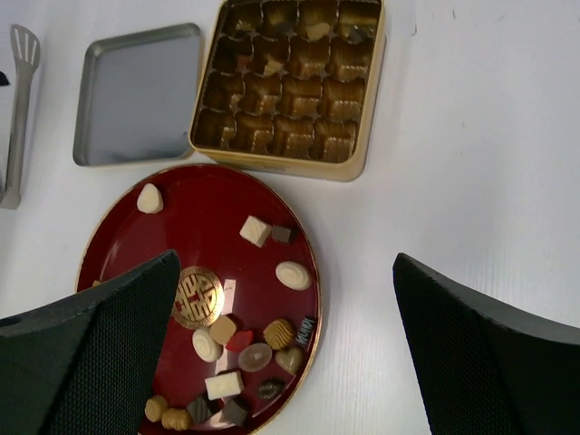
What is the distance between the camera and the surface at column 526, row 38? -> The surface at column 526, row 38 lies at roughly 35.0 cm from the camera.
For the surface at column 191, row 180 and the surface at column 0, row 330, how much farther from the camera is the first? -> The additional distance from the camera to the surface at column 191, row 180, beyond the surface at column 0, row 330, is 35.6 cm.
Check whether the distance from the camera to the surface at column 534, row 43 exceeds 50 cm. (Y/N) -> N
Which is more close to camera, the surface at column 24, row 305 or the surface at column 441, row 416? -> Of the surface at column 24, row 305 and the surface at column 441, row 416, the one in front from the camera's view is the surface at column 441, row 416.
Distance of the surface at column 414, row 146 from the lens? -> In this image, the depth of the surface at column 414, row 146 is roughly 36.3 cm.
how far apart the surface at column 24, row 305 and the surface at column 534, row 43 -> The direct distance between the surface at column 24, row 305 and the surface at column 534, row 43 works out to 68.0 cm.
